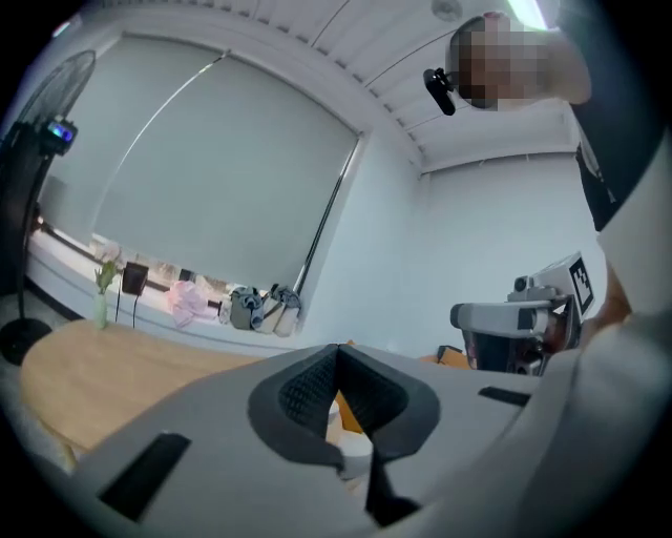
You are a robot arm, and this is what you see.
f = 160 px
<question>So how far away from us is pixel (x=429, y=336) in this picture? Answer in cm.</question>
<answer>I'd say 135.5 centimetres.</answer>
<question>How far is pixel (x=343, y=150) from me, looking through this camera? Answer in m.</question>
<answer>About 1.379 metres.</answer>
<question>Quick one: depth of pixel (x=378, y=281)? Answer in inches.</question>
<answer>62.6 inches.</answer>
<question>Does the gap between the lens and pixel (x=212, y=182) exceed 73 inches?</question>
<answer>No</answer>
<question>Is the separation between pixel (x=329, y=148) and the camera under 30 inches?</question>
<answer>No</answer>
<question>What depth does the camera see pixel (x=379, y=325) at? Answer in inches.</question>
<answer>It's about 67.0 inches away.</answer>
